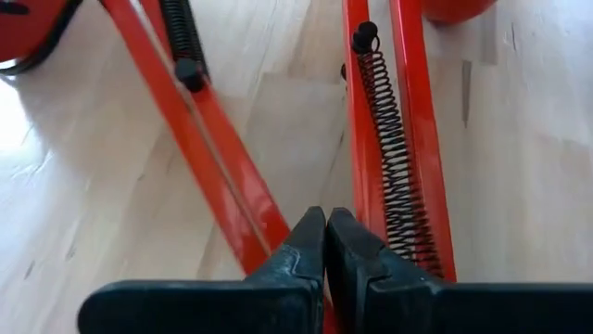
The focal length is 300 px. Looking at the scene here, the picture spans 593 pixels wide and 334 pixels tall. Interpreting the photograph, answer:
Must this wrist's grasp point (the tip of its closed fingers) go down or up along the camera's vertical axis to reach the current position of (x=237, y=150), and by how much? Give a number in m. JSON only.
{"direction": "up", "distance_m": 0.026}

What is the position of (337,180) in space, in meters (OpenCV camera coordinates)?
(0.018, 0.005, 0.143)

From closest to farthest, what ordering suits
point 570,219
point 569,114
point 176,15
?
point 176,15 → point 570,219 → point 569,114

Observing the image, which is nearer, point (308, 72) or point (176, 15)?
point (176, 15)

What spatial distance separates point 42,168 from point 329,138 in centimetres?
14.1

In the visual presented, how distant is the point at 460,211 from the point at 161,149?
146 mm

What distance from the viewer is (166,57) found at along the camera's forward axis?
4.48 inches

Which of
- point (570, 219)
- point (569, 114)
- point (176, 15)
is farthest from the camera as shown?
point (569, 114)

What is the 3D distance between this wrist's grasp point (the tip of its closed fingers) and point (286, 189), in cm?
3.7

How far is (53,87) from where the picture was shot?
161 mm

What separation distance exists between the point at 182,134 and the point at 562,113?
190 mm

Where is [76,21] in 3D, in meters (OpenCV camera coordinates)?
(-0.134, -0.089, 0.179)

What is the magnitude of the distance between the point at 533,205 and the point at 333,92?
11.1 centimetres

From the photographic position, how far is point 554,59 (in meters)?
0.171

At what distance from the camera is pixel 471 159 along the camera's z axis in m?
0.148

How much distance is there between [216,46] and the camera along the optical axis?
173mm

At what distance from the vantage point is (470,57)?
17.2cm

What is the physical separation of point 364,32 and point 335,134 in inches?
2.08

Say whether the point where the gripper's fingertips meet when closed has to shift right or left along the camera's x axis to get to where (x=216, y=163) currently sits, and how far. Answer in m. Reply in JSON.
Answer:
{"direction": "left", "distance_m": 0.039}

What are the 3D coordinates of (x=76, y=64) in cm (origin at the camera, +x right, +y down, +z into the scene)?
(-12.5, -5.9, 16.7)

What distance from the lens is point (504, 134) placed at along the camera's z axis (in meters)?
0.153

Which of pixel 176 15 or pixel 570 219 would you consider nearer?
pixel 176 15

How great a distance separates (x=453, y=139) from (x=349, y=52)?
7.5 cm

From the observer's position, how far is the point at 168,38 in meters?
0.115

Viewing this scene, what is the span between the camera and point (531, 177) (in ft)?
0.474

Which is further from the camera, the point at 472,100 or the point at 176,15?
the point at 472,100

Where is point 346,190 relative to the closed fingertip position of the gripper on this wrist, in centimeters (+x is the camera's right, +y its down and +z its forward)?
(1.2, -0.9, 3.2)
